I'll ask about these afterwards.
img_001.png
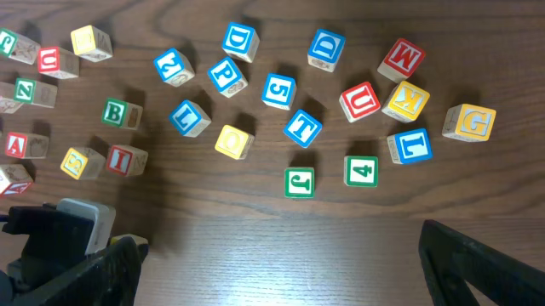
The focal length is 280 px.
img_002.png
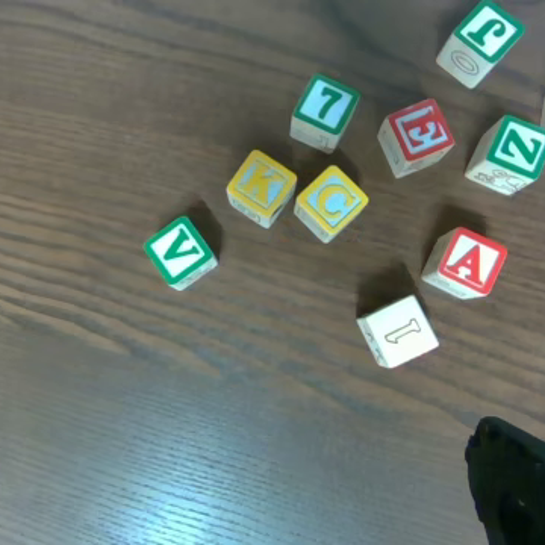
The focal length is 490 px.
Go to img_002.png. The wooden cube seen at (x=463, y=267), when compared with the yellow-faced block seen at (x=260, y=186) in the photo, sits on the right.
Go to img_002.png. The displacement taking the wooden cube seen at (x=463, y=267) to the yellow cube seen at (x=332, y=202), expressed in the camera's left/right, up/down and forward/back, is 6.9 centimeters to the left, 3.6 centimeters up and 0.9 centimeters forward.
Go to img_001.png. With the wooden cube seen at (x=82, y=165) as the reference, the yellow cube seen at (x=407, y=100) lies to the right in the picture.
